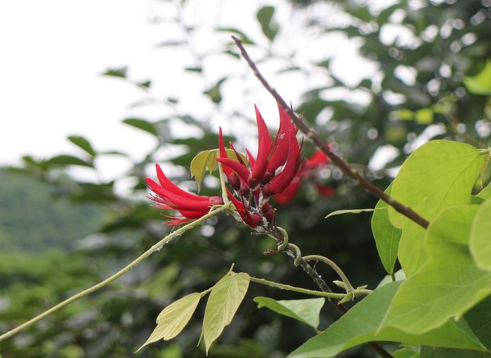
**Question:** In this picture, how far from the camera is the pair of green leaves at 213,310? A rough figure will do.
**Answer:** 55 cm

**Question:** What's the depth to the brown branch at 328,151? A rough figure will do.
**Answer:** 47 cm

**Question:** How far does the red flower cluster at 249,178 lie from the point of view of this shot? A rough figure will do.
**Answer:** 63 cm

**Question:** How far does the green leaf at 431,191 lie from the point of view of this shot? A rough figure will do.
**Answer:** 55 cm

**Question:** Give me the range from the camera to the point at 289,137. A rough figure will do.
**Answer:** 62 cm

